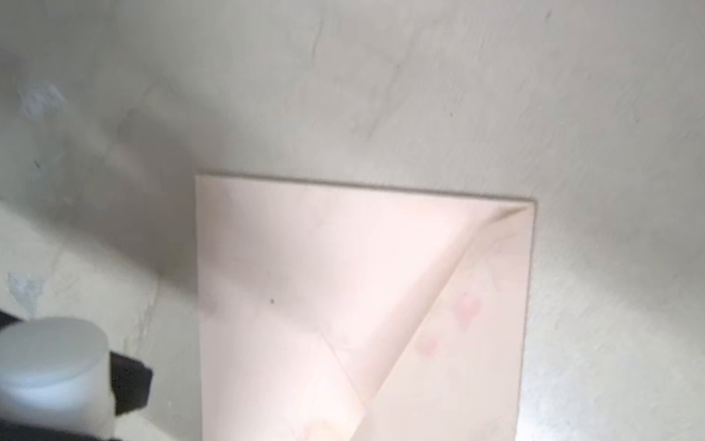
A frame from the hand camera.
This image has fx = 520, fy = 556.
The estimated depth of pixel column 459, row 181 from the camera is 154 millimetres.
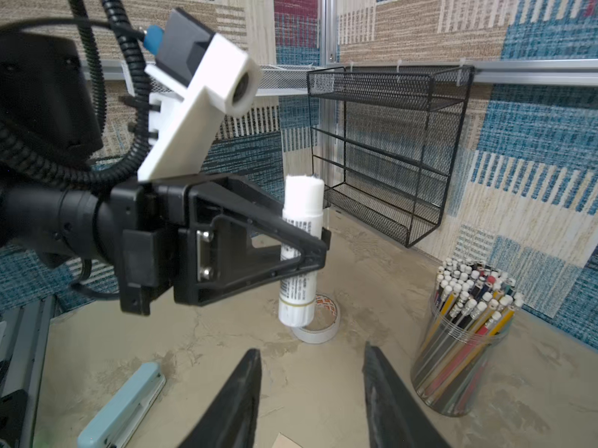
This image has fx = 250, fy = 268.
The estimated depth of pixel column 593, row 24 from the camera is 313 millimetres.
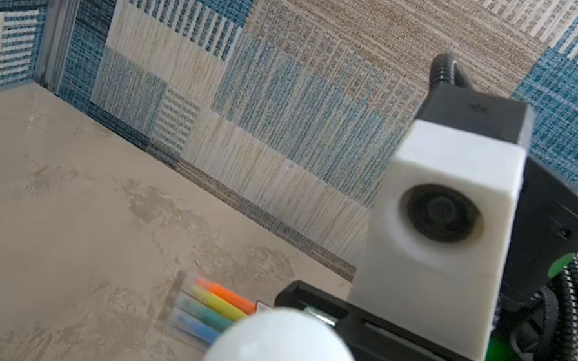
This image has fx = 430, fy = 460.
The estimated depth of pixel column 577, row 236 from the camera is 191 millimetres.
